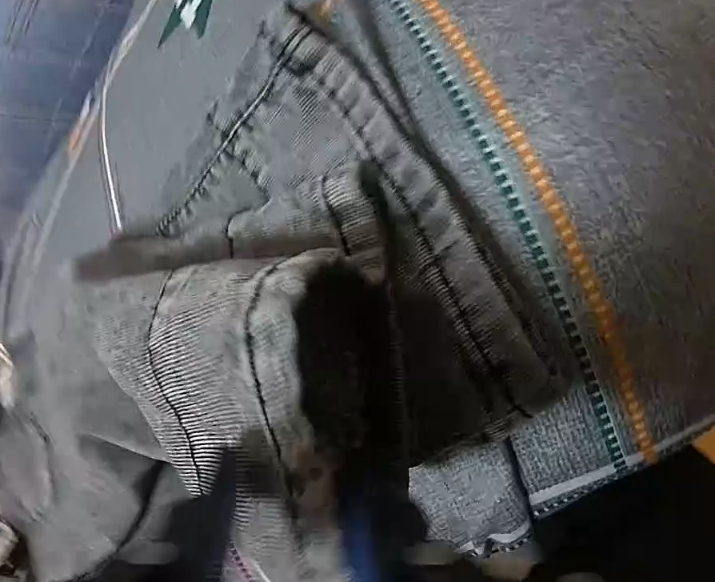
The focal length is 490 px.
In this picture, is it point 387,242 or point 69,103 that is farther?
point 69,103

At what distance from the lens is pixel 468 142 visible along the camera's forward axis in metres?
0.135

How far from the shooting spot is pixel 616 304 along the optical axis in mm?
109

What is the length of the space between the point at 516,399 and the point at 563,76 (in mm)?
87

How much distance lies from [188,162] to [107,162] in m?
0.115

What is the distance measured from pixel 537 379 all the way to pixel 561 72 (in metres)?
0.082

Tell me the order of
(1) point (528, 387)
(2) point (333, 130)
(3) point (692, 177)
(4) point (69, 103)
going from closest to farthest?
(3) point (692, 177) → (1) point (528, 387) → (2) point (333, 130) → (4) point (69, 103)

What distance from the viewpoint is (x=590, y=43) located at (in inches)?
4.42

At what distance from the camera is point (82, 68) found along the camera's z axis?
1.410ft

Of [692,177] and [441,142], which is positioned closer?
[692,177]

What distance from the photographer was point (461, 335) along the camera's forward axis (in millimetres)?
133

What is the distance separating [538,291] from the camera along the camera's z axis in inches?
4.80

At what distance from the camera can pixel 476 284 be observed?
130 millimetres

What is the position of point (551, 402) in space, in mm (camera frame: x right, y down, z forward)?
(51, 27, 119)

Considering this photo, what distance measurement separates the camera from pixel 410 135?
5.70 inches

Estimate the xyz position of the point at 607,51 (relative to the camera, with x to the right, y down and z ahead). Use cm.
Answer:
(6.9, -6.5, 11.0)

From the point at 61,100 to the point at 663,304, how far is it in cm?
56.8
